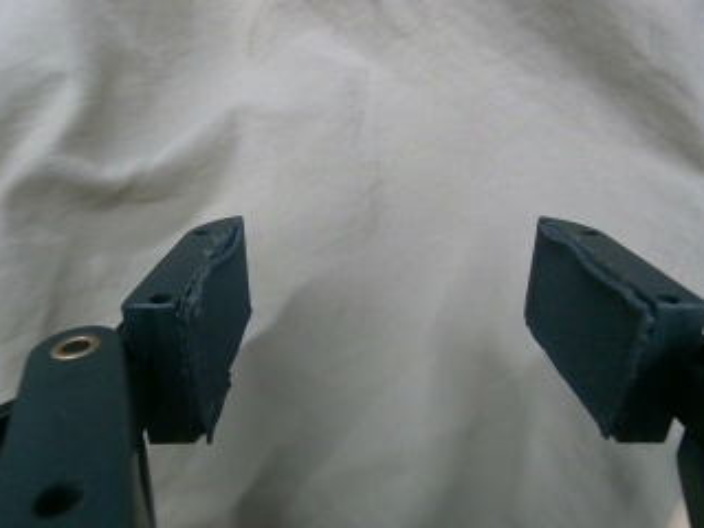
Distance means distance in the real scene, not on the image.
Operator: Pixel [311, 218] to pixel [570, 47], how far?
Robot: 0.121 meters.
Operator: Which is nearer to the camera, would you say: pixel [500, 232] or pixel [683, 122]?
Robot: Pixel [500, 232].
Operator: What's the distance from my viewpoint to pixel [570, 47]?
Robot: 0.179 meters.
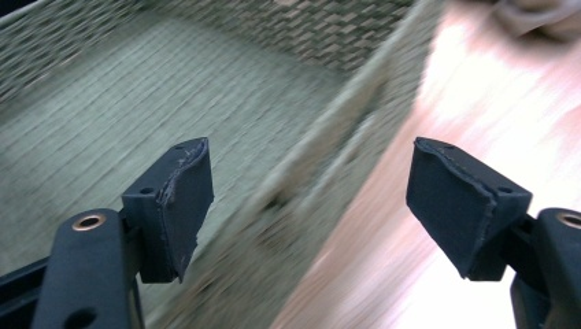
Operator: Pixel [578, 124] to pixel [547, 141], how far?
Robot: 0.033 meters.
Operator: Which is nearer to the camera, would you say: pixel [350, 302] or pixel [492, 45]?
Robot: Pixel [350, 302].
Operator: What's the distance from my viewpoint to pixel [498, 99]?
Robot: 0.258 meters.
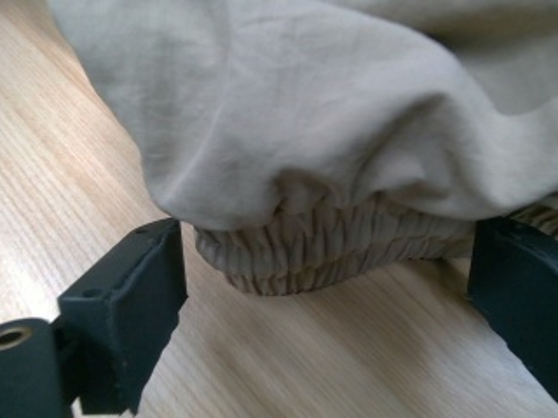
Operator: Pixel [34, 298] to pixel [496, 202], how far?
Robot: 0.132 meters.
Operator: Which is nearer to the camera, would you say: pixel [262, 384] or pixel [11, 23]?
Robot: Pixel [262, 384].
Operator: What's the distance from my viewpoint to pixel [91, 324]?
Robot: 0.061 meters.
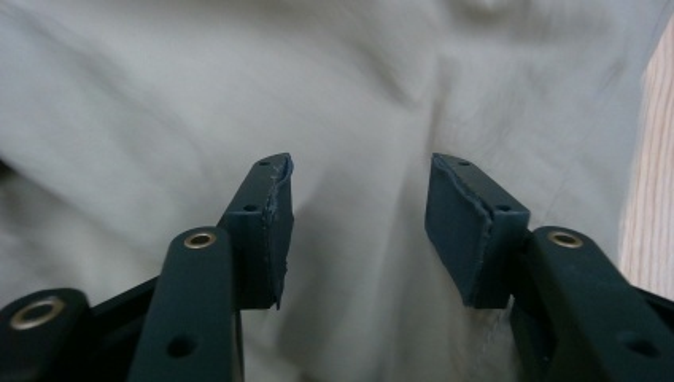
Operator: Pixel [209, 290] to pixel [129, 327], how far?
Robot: 0.021 meters.
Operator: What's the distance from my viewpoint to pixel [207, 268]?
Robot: 0.065 meters.
